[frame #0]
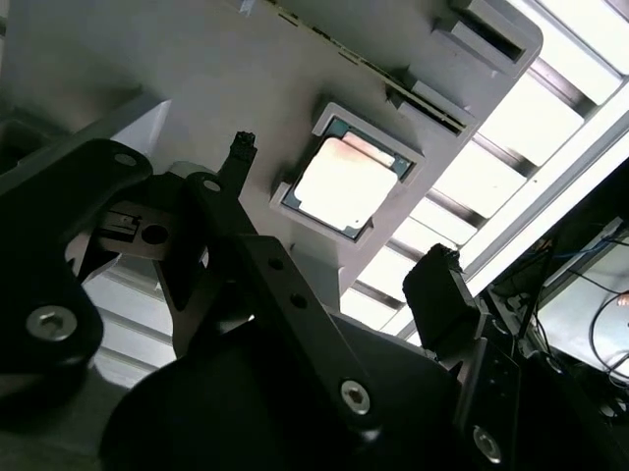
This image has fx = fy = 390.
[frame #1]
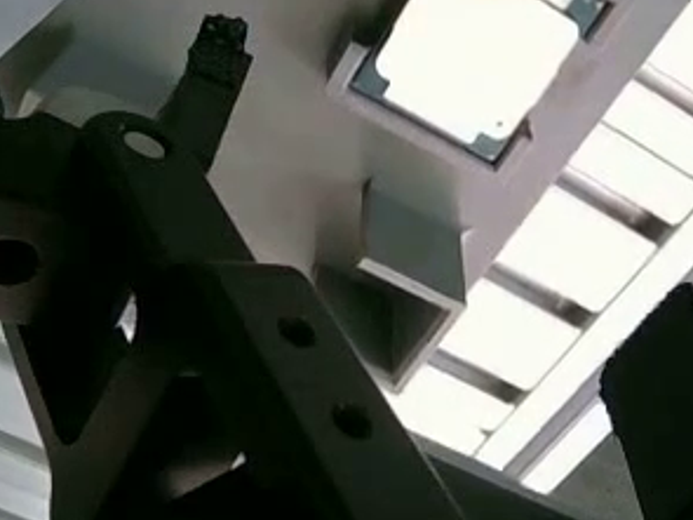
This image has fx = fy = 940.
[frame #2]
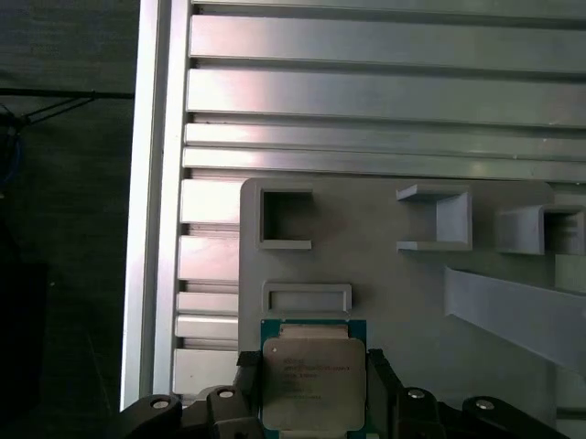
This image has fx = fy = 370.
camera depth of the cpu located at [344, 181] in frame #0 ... 19.8 cm
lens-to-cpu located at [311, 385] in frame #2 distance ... 15.0 cm
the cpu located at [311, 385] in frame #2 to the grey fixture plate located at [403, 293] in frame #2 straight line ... 12.1 cm
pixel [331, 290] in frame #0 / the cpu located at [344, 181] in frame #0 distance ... 6.5 cm
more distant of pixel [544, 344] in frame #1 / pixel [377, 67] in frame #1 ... pixel [544, 344] in frame #1
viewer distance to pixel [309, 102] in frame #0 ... 19.2 cm
